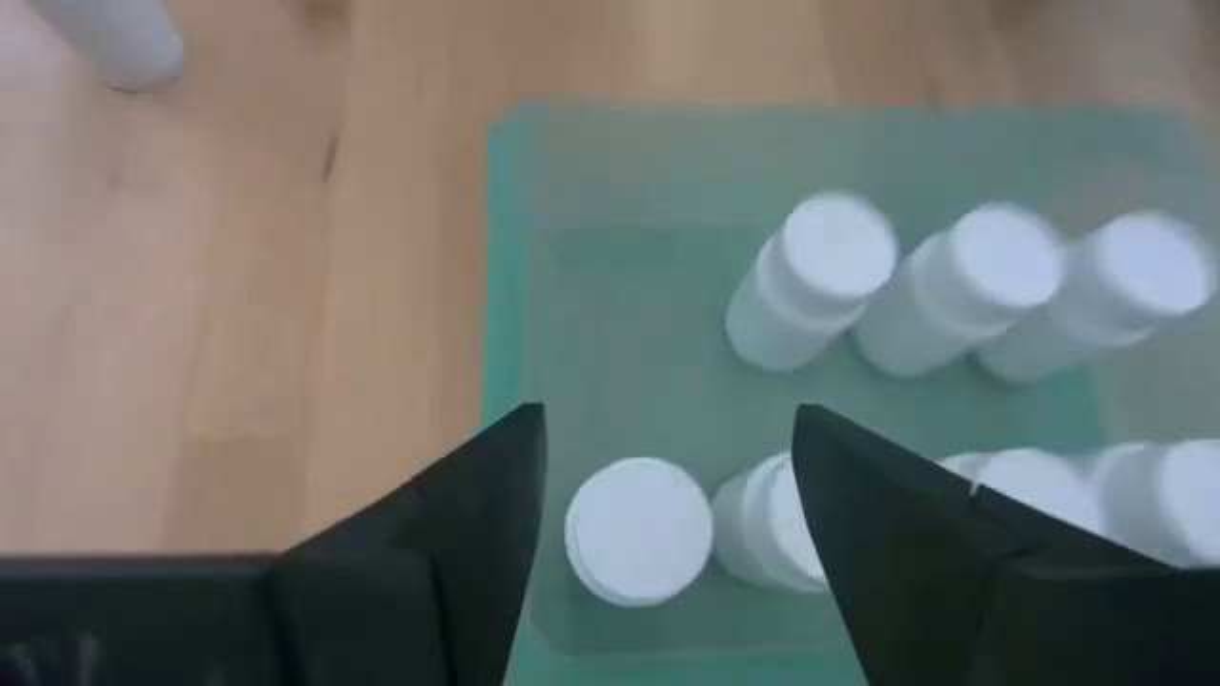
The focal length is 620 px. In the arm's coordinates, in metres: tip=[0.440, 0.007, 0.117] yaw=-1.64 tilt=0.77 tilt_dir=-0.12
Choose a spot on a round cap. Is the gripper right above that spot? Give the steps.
Round cap: pixel (637, 534)
Going straight down, the gripper lands at: (639, 501)
Error right in the picture ≈ 0.000 m
Error up in the picture ≈ -0.008 m
Picture right, in the arm's axes = (cos(yaw), sin(yaw)) = (cos(-1.64), sin(-1.64)) = (-0.069, -0.998)
Picture up, in the arm's axes = (-sin(yaw), cos(yaw)) = (0.998, -0.069)
Move = error right · picture right + error up · picture up = 0.000 · (-0.069, -0.998) + (-0.008) · (0.998, -0.069) = (-0.008, 0.001) m
Target = tip + move = (0.440, 0.007) + (-0.008, 0.001) = (0.432, 0.008) m
Distance to move = √((-0.008)² + 0.001²) = 0.008 m
Lined up (within 0.02 m)? 0.008 < 0.02, so yes
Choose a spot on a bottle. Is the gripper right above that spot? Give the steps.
Bottle: pixel (824, 263)
Going straight down, the gripper lands at: (639, 501)
Error right in the picture ≈ 0.057 m
Error up in the picture ≈ 0.071 m
Picture right, in the arm's axes = (cos(yaw), sin(yaw)) = (cos(-1.64), sin(-1.64)) = (-0.069, -0.998)
Picture up, in the arm's axes = (-sin(yaw), cos(yaw)) = (0.998, -0.069)
Move = error right · picture right + error up · picture up = 0.057 · (-0.069, -0.998) + 0.071 · (0.998, -0.069) = (0.067, -0.062) m
Target = tip + move = (0.440, 0.007) + (0.067, -0.062) = (0.507, -0.055) m
Distance to move = √(0.067² + (-0.062)²) = 0.091 m
Lined up (within 0.02 m)? 0.091 ≥ 0.02, so no
